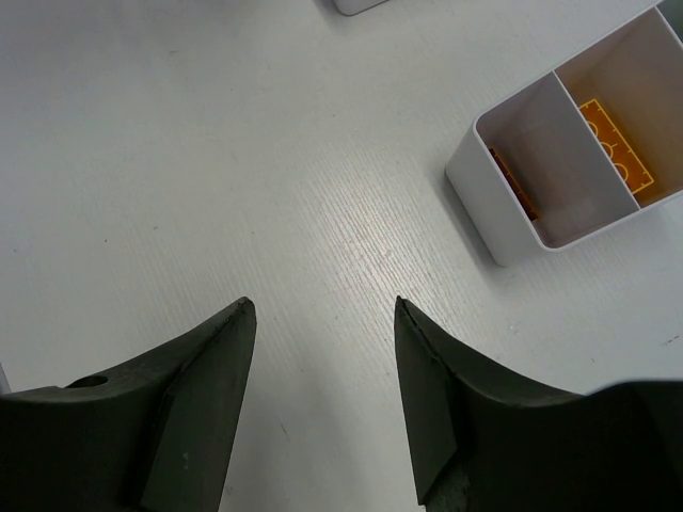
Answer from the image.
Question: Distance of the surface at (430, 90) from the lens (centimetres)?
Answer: 33.1

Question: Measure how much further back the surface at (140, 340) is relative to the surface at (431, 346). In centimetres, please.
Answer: 19.3

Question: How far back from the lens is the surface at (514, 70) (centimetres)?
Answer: 33.6

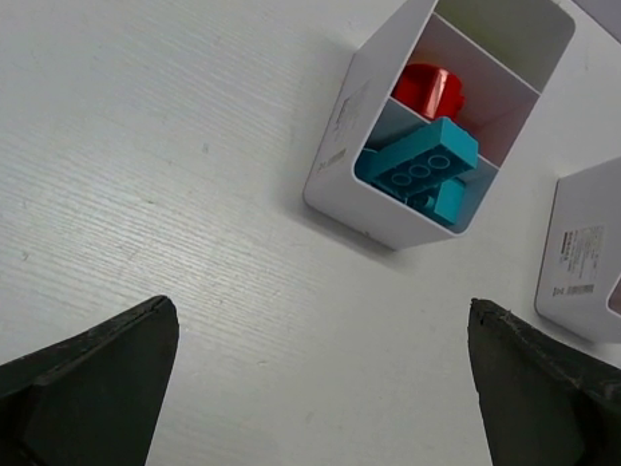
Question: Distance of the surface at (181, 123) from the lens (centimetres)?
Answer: 34.7

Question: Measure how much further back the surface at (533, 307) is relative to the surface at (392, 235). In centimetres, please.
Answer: 8.2

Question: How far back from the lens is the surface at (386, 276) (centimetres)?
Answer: 39.4

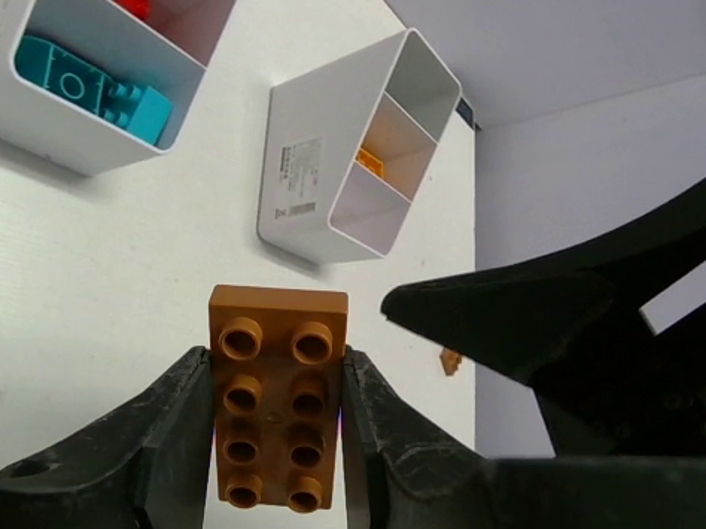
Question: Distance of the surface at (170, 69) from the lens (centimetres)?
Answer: 31.4

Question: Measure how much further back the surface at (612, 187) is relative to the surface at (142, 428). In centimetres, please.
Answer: 77.1

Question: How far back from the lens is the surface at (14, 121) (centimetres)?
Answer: 28.4

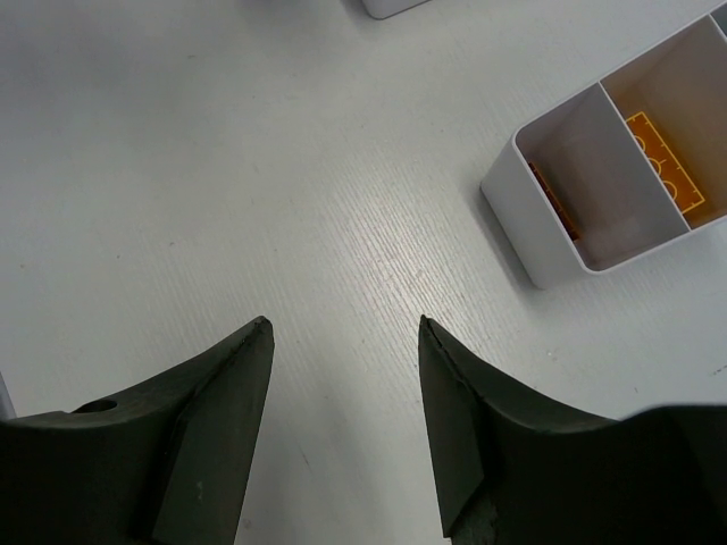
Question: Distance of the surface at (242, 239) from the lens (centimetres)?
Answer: 30.9

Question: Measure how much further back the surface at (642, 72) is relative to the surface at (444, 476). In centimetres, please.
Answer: 14.5

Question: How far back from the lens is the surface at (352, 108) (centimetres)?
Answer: 32.8

